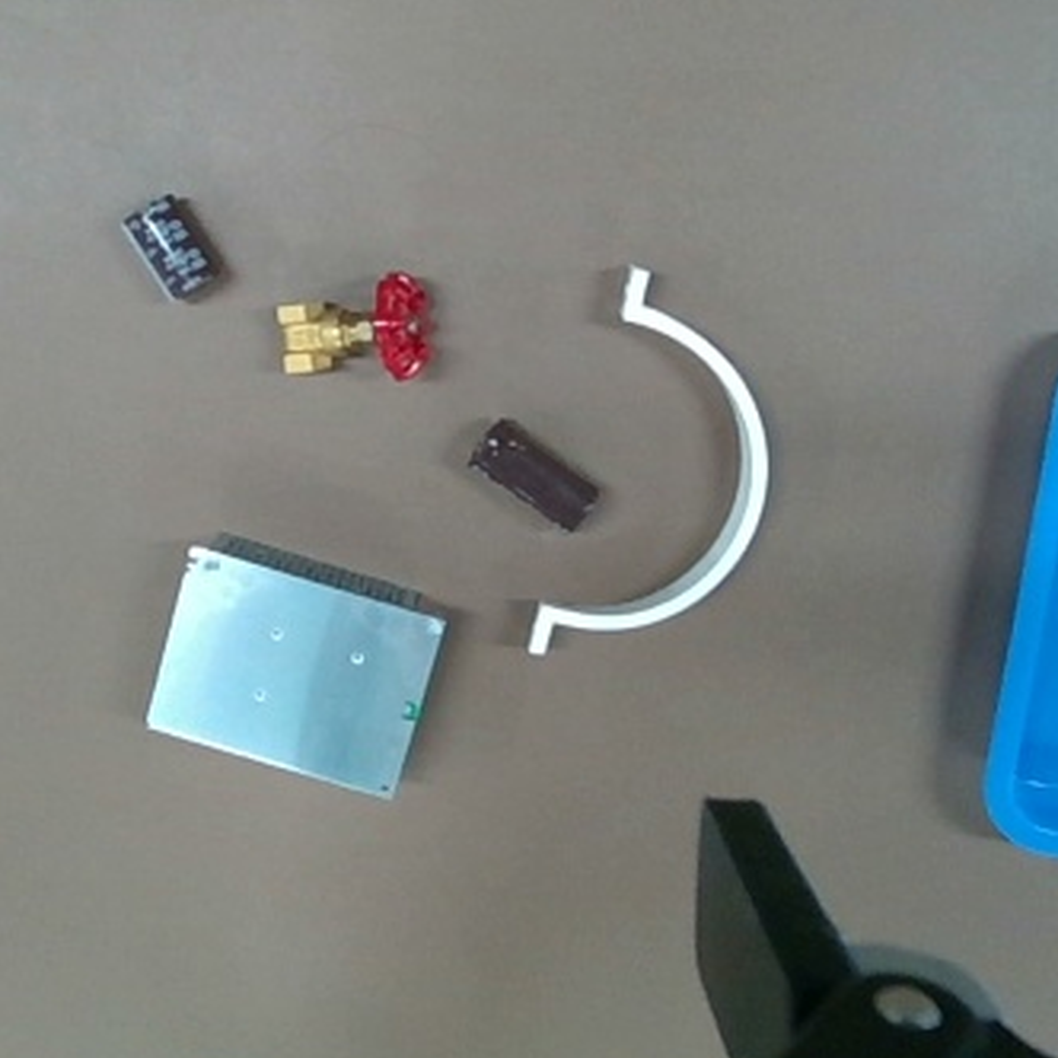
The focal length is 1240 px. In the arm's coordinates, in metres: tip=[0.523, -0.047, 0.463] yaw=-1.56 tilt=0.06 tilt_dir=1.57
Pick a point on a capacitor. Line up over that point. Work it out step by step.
Capacitor: pixel (536, 476)
Going straight down, the gripper lands at: (447, 440)
Offset right in the image ≈ 0.044 m
Offset up in the image ≈ -0.015 m
Image right, in the arm's axes = (cos(yaw), sin(yaw)) = (cos(-1.56), sin(-1.56)) = (0.011, -1.000)
Image up, in the arm's axes = (-sin(yaw), cos(yaw)) = (1.000, 0.011)
Move = offset right × image right + offset up × image up = 0.044 × (0.011, -1.000) + (-0.015) × (1.000, 0.011) = (-0.015, -0.044) m
Target = tip + move = (0.523, -0.047) + (-0.015, -0.044) = (0.508, -0.091) m
Distance to move = √((-0.015)² + (-0.044)²) = 0.046 m
Lined up already (within 0.02 m)? 0.046 ≥ 0.02, so no
